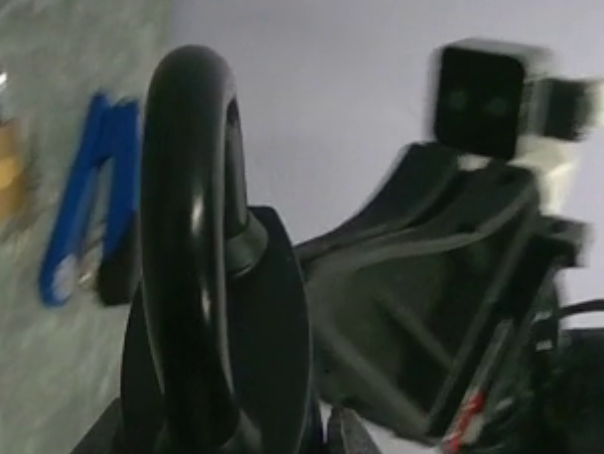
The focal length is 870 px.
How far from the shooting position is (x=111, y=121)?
1.979ft

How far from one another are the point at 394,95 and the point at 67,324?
1.081ft

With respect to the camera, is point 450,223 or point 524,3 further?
point 524,3

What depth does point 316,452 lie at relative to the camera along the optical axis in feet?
0.380

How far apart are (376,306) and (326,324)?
2.6 cm

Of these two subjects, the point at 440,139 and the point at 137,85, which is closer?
the point at 440,139

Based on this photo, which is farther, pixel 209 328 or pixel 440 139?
pixel 440 139

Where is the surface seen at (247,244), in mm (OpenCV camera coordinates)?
(-8, 3, 125)

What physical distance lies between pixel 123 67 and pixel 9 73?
15.4cm

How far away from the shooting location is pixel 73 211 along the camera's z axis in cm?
58.0

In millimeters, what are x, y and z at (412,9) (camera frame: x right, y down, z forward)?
(89, -174, 725)

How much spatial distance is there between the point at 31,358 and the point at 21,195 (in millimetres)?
119

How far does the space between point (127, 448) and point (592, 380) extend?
0.271m

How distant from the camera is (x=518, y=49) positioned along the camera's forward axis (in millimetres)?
344

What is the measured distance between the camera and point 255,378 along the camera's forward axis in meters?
0.114

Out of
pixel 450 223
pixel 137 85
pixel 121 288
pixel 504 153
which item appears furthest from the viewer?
pixel 137 85

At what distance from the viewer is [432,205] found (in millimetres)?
304

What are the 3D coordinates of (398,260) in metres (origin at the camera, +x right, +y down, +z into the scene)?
(0.029, 0.011, 0.266)

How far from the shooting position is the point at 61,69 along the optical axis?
1.844 feet

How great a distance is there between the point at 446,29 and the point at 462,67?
1.289ft

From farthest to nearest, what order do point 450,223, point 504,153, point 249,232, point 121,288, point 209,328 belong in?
point 121,288
point 504,153
point 450,223
point 249,232
point 209,328

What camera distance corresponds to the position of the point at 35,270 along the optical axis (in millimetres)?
555

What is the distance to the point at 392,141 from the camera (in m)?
0.749
